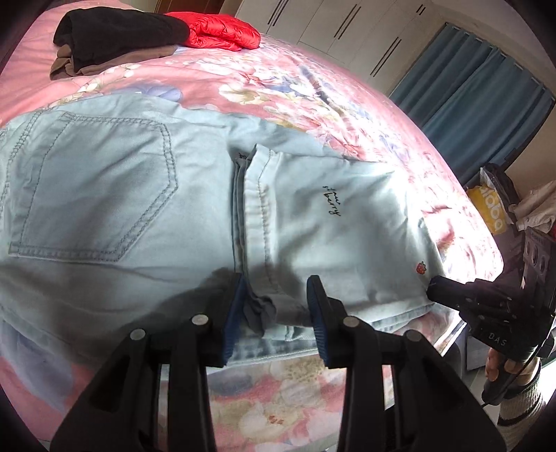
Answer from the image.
The actual distance between the spot at (115, 306) and the spot at (456, 288) is close to 24.8 cm.
The actual distance between the spot at (184, 289) and the spot at (120, 216) is close to 5.0 cm.
The actual distance between the spot at (135, 298) and the spot at (283, 275) is close to 8.2 cm.
Between the spot at (135, 298) and the spot at (405, 90), the one that comes first in depth is the spot at (135, 298).
The depth of the spot at (115, 306) is 6.8 cm.
Comparing the spot at (283, 275) and the spot at (184, 289), the more distant object is the spot at (283, 275).
From the viewpoint of this photo, the spot at (456, 288) is 14.0 cm away.
